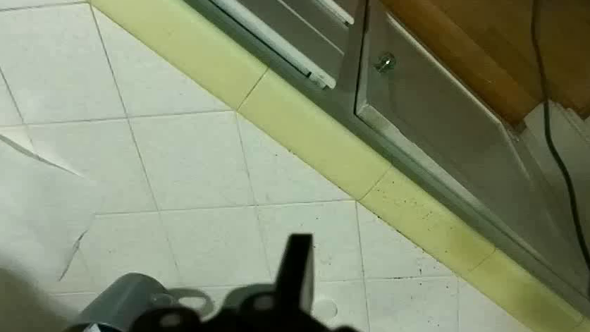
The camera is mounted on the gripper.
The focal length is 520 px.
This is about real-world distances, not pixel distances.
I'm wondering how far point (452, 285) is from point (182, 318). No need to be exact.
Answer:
528 mm.
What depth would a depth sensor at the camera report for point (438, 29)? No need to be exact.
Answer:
1331 mm.
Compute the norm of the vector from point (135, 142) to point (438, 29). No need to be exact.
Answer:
999 mm.
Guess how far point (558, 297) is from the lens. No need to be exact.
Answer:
573 mm.
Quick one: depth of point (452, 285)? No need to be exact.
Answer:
583 mm.
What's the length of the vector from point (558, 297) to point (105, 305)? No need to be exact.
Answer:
511 mm.
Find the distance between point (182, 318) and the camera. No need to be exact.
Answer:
109 mm.
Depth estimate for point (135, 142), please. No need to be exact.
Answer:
553 mm.
